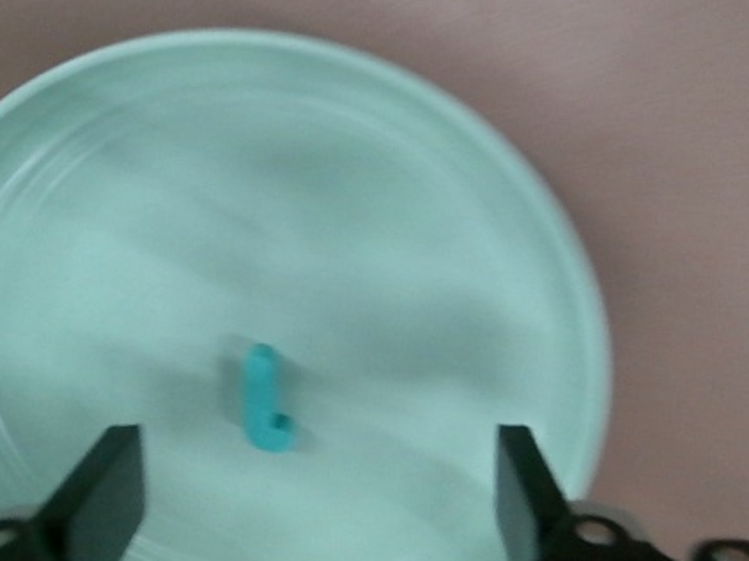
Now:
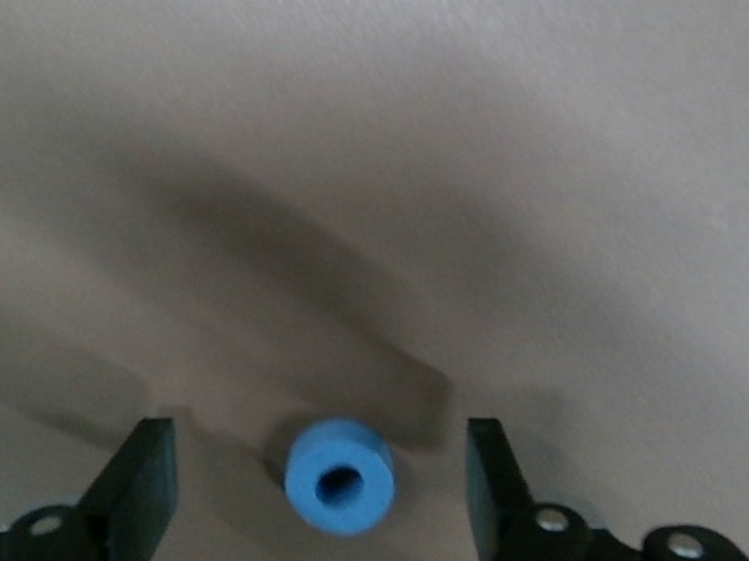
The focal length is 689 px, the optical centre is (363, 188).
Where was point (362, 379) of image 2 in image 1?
out of view
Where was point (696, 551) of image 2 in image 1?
on the gripper
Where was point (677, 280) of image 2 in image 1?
out of view
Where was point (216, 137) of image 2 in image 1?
out of view
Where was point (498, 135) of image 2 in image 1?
out of view
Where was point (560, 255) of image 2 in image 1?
out of view
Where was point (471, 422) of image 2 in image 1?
on the gripper
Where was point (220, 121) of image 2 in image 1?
out of view
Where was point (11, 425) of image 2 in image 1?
out of view
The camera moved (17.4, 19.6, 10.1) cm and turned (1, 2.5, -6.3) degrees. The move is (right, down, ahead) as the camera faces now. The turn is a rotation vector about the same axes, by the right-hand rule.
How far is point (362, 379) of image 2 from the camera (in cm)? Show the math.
Same point in image 1: out of view, so can't triangulate
Depth ≈ 15.9 cm
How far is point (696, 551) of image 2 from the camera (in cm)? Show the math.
Same point in image 1: it moves with the camera, so can't triangulate
Depth ≈ 10.0 cm
